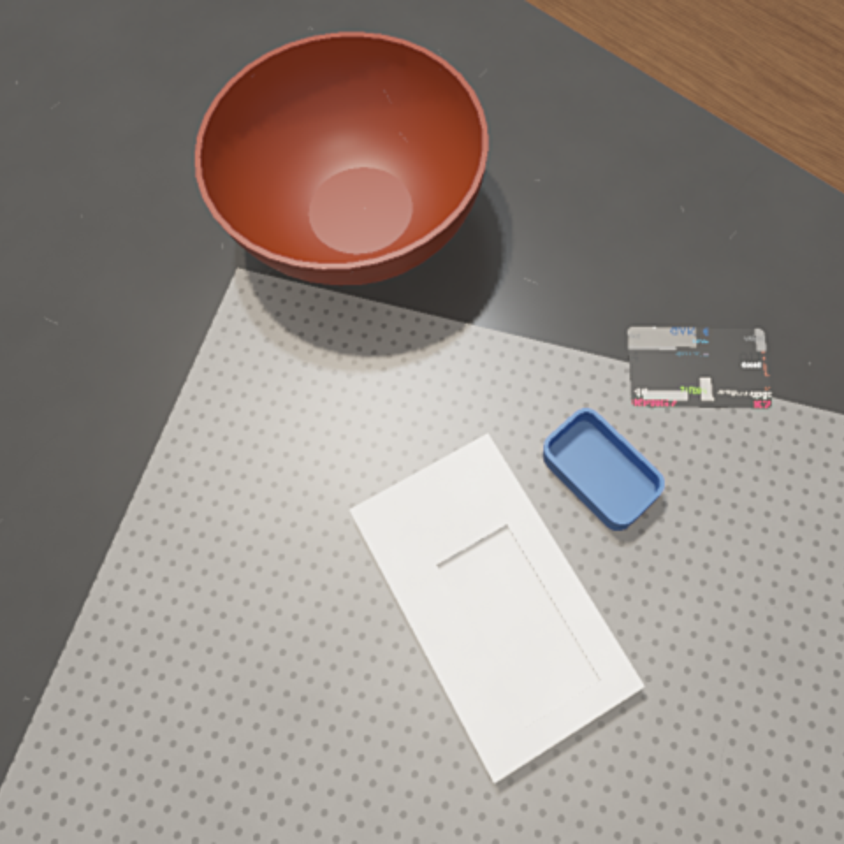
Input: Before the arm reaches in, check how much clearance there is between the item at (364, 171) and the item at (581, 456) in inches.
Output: 5.0in
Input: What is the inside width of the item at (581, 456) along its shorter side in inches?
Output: 1.4in
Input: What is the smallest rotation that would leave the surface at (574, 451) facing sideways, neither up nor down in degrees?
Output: 90°
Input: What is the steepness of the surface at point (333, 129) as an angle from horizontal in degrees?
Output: 44°
